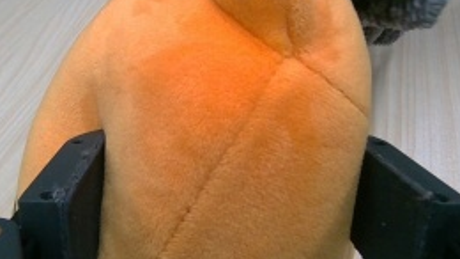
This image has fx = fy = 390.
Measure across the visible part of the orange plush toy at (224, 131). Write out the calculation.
True size ≈ 8.2 cm
Endpoints: (30, 131), (367, 131)
Size in the image = 367 - 30 = 337 px
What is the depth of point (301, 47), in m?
0.075
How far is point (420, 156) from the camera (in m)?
0.182
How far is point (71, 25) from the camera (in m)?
0.371
